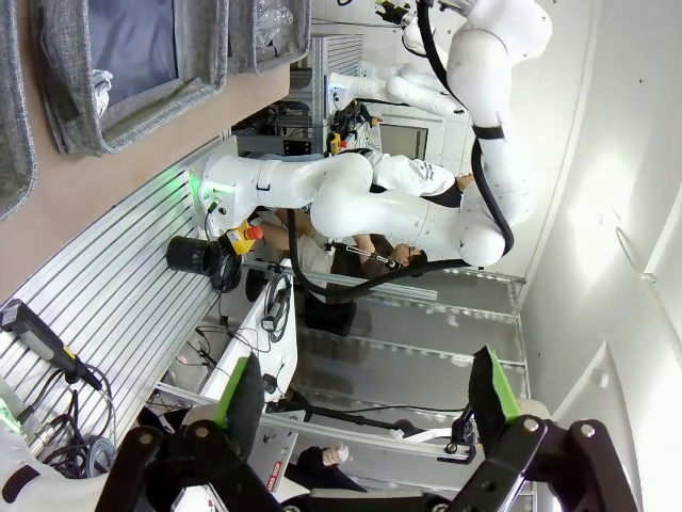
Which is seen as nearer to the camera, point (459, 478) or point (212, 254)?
point (212, 254)

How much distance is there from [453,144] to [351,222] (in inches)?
112.56

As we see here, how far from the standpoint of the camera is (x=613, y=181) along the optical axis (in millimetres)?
2228

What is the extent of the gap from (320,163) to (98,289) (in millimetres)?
554

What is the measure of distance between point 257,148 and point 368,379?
200.6 centimetres

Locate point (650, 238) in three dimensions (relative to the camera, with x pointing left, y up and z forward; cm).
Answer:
(-173.5, 13.2, 169.7)

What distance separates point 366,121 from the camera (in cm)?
242.0

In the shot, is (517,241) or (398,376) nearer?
(398,376)

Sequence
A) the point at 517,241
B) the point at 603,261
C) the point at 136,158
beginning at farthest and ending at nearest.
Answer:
the point at 517,241, the point at 603,261, the point at 136,158

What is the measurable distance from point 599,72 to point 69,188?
355.4cm

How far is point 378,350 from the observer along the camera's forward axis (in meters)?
3.270

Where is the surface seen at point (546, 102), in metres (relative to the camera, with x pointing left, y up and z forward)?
(-1.808, 1.423, 2.936)

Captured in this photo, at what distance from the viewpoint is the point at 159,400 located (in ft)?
2.811

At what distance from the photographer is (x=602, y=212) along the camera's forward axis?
2.378 metres

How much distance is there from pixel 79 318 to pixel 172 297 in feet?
0.998

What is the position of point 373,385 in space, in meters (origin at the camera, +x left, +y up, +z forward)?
(-0.232, -0.998, 3.002)

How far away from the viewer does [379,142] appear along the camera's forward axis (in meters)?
2.525

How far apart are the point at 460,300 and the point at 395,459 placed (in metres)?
1.772

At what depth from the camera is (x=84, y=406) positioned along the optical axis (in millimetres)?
567

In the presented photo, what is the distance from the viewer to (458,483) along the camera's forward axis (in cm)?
239.2

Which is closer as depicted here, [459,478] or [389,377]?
[459,478]

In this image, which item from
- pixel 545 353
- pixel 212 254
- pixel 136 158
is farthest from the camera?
pixel 545 353

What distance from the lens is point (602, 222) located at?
235.6 centimetres
